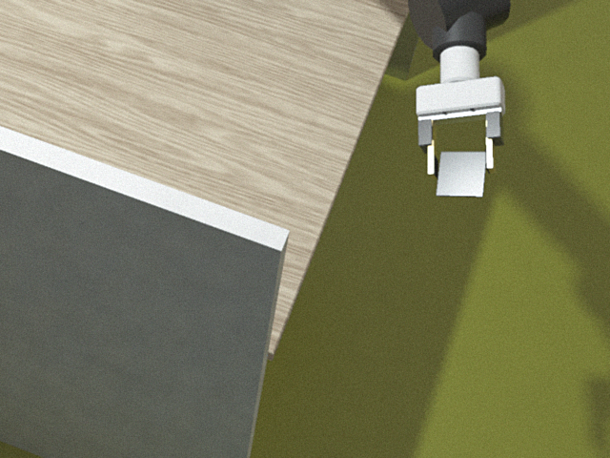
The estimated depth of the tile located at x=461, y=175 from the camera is 4ft.
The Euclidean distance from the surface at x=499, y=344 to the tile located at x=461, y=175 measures 3ft.
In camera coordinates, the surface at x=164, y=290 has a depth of 3ft.
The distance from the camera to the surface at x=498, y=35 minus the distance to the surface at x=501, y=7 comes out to 4ft.
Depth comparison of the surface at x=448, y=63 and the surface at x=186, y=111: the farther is the surface at x=186, y=111.
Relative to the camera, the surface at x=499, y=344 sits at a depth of 7ft.
